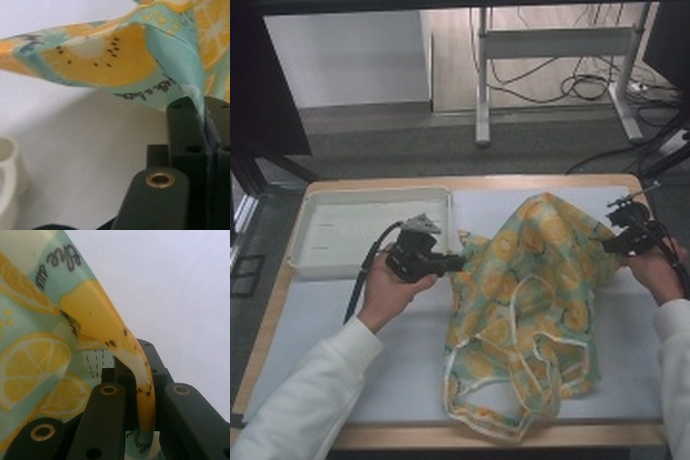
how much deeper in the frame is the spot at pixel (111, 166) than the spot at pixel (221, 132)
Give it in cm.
About 11.8 cm.
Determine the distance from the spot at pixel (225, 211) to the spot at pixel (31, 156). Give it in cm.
About 14.6 cm.
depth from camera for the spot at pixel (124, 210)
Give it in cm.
About 6.8 cm.
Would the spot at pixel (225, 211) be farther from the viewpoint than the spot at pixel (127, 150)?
No.
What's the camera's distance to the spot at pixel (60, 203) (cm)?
About 19.5 cm.
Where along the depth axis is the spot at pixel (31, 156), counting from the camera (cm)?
About 20.9 cm.
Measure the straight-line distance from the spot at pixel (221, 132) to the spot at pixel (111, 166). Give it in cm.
About 12.5 cm.
